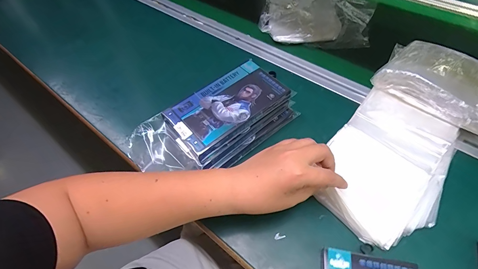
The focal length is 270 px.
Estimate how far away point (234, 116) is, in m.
0.37
